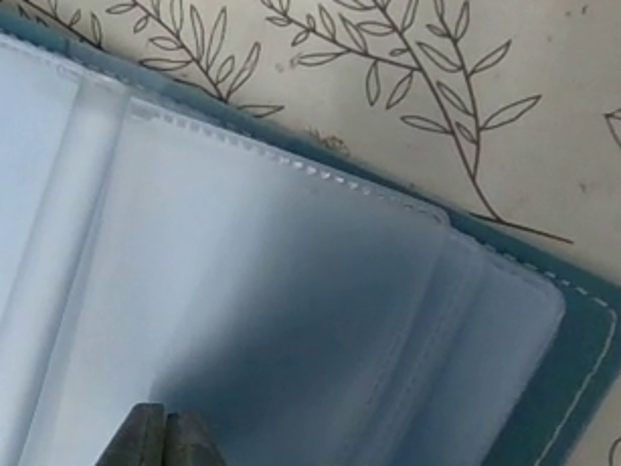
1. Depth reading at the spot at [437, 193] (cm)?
Roughly 13.9 centimeters.
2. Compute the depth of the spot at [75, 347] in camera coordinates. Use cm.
Approximately 14.7 centimeters.
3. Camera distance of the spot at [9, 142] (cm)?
14.4 centimeters.
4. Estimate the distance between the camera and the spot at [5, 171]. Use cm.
14.4 centimeters.
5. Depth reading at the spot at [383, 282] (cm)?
Roughly 13.5 centimeters from the viewpoint.
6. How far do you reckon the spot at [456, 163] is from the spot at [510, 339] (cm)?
The distance is about 2.7 centimeters.
